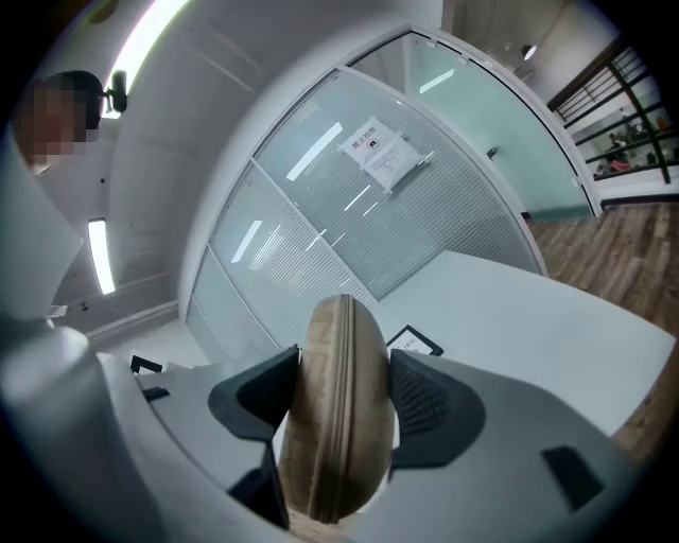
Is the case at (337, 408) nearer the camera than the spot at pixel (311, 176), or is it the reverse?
The case at (337, 408)
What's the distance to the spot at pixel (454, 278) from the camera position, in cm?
51.5 centimetres
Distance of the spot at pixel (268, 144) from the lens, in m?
1.086 metres
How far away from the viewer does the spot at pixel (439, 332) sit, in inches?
13.9 inches
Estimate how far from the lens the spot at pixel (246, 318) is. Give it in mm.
1535 millimetres
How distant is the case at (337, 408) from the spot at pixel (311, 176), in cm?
124.7 centimetres
